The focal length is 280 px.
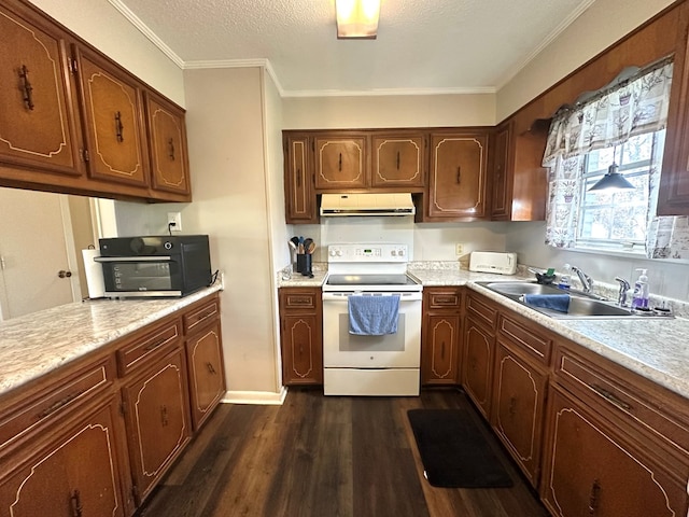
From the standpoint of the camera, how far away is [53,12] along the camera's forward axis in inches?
44.6

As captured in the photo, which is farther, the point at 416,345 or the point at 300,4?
the point at 416,345

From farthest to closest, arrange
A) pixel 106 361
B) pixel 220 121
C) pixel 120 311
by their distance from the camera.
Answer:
pixel 220 121 > pixel 120 311 > pixel 106 361

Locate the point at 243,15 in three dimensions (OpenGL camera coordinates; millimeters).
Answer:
(-546, 1318, -1527)

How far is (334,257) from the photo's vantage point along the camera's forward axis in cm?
269

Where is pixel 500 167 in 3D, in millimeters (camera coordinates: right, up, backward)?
(1301, 761, -2354)

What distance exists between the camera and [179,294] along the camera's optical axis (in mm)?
1656

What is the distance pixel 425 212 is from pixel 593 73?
132 cm

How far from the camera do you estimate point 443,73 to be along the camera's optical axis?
7.13 ft

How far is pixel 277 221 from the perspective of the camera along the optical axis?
220cm

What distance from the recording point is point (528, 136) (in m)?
2.14

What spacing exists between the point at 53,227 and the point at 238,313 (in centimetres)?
116

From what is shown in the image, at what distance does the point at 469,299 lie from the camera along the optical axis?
2.17 m

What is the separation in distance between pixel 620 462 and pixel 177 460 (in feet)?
6.90

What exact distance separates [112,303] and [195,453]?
1026 mm

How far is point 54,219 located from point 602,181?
310 centimetres

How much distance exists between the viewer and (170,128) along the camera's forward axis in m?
1.86

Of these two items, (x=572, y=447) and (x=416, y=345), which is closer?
(x=572, y=447)

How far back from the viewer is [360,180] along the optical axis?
8.18 feet

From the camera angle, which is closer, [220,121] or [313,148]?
[220,121]

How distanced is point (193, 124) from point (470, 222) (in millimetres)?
2490

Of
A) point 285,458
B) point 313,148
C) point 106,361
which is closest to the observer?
point 106,361

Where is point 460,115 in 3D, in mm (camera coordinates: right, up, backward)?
(1015, 1251, -2467)
